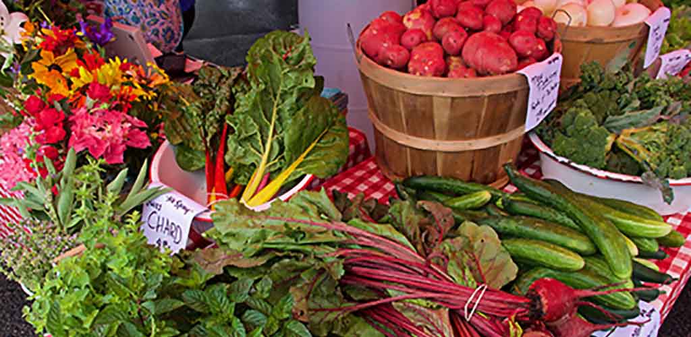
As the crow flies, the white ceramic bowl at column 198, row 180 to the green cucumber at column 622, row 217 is 0.94 m.
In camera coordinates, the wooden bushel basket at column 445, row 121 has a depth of 1.52 m.
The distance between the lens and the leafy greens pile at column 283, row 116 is 1.57 m.
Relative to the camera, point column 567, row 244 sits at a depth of 1.33 m.
